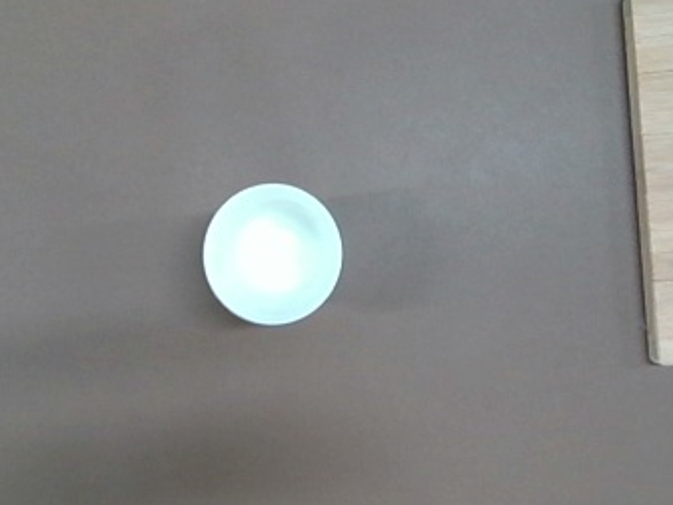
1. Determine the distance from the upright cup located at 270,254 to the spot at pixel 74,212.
roughly 14.2 cm
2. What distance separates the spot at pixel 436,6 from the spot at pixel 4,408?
Just about 38.4 cm.
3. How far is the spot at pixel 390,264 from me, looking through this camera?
50.4 cm or so.
